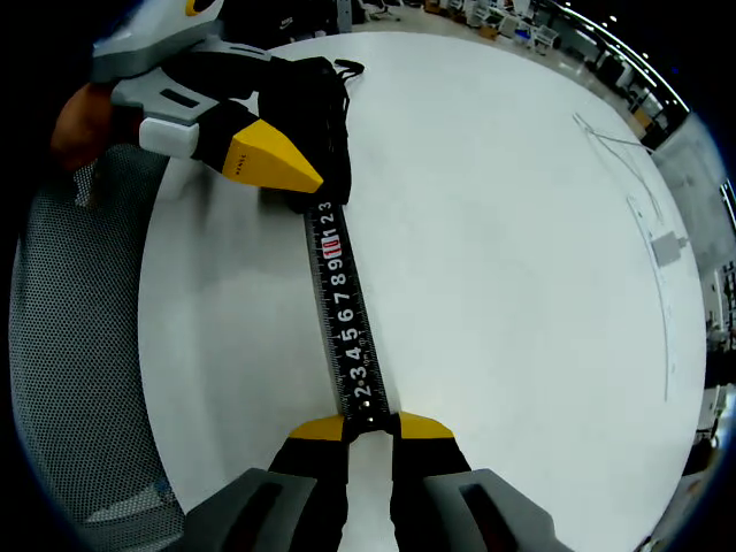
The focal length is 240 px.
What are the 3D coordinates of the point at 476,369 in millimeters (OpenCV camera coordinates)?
(63, 46, 132)

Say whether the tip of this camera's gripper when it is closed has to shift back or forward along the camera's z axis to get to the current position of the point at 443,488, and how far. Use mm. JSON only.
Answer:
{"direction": "back", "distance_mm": 79}

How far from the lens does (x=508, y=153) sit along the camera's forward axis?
0.169 m

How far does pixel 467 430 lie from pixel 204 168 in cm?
29.8

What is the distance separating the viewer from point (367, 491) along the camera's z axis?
114mm

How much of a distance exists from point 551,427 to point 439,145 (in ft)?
0.775

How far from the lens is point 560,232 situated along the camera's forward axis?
0.153m

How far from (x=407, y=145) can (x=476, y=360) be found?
165 millimetres

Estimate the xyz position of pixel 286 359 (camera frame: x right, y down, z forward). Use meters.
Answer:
(-0.049, 0.039, 0.133)

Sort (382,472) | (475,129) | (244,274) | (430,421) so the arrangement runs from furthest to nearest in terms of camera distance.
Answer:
1. (475,129)
2. (244,274)
3. (382,472)
4. (430,421)

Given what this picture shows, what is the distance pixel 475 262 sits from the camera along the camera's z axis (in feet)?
0.477

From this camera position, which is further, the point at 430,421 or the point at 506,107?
the point at 506,107

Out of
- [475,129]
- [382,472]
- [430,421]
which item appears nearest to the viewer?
[430,421]

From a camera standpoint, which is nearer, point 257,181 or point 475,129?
point 257,181

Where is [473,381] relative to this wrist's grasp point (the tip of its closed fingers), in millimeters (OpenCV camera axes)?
(57, -9, 5)

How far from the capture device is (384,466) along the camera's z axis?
0.119 meters

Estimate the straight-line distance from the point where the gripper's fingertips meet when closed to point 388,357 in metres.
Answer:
0.028

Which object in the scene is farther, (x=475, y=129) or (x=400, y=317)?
(x=475, y=129)

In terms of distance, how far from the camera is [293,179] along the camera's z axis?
0.106m

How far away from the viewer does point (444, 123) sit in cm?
17.4

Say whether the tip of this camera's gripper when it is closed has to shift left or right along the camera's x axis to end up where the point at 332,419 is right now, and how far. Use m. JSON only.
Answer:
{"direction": "left", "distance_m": 0.020}

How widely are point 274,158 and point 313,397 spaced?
0.128 metres

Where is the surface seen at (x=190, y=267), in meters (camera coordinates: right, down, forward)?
(-0.135, -0.020, 0.145)

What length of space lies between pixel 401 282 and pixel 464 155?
0.402 ft

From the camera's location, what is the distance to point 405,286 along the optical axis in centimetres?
14.2

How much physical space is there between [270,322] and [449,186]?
0.152m

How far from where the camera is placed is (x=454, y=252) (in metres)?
0.147
